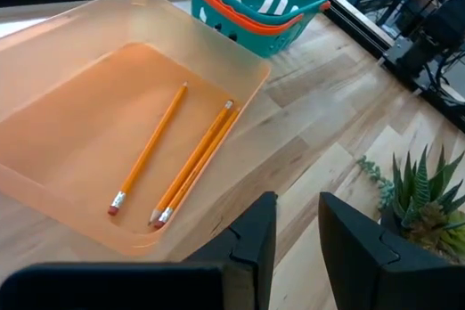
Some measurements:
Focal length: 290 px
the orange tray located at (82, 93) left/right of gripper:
left
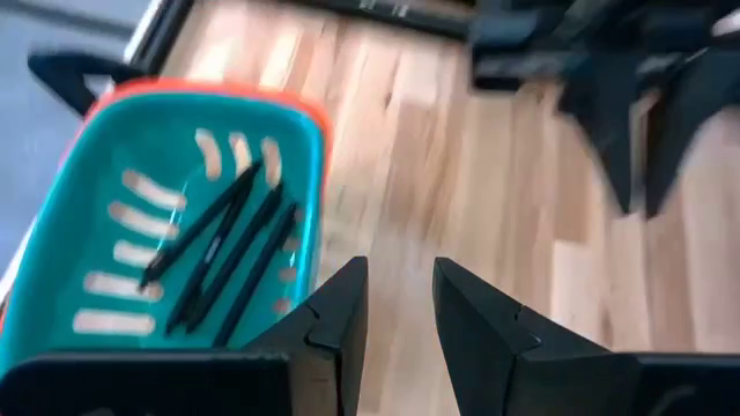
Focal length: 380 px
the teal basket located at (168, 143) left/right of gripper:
left
